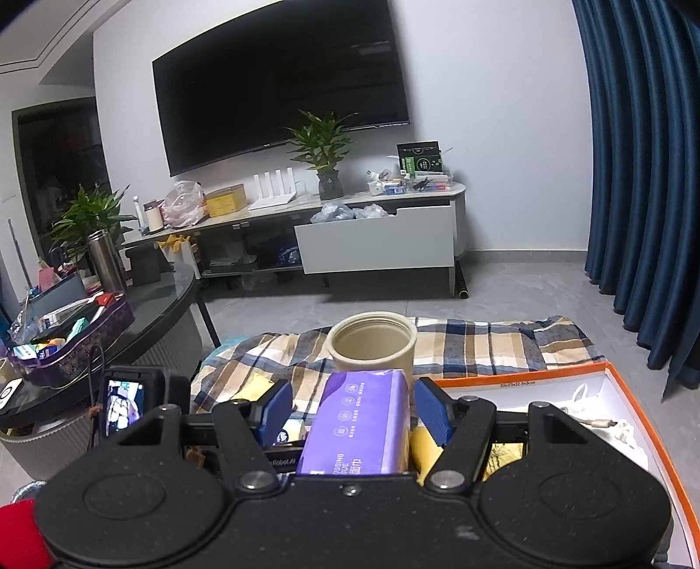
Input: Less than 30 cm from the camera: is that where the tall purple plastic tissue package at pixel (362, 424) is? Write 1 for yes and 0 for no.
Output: 1
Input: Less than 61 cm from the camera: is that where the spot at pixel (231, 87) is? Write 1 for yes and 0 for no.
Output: 0
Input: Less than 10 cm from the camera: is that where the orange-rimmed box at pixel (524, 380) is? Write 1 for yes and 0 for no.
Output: 0
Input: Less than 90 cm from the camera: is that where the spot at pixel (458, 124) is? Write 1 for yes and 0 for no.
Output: 0
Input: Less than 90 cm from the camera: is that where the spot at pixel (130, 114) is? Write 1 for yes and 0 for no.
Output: 0
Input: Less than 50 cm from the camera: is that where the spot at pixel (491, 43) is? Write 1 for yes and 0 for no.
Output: 0
